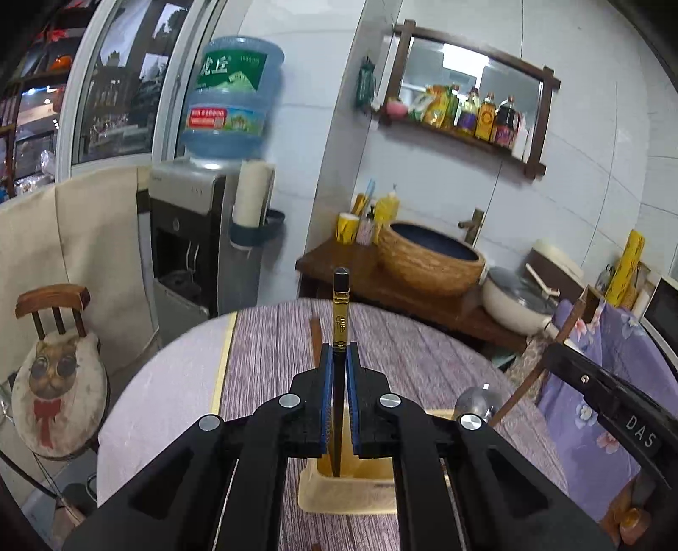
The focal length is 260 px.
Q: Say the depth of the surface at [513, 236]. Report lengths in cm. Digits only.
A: 94.6
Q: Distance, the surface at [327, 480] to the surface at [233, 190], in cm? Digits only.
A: 66.2
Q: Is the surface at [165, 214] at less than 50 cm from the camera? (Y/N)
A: N
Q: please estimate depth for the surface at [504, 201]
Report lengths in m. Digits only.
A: 0.908
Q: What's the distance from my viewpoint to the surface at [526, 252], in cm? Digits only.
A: 94.5
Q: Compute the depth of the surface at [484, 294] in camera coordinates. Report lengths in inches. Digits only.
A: 29.1
